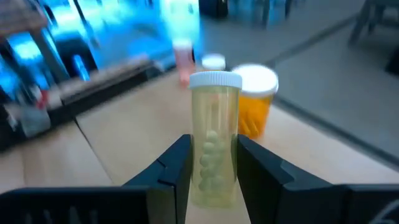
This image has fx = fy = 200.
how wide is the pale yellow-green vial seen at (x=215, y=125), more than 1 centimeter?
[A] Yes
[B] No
[A]
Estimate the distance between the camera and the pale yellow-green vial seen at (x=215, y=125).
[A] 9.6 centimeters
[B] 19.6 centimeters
[A]
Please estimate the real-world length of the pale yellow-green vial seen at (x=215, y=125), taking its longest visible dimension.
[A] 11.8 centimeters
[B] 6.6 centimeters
[B]
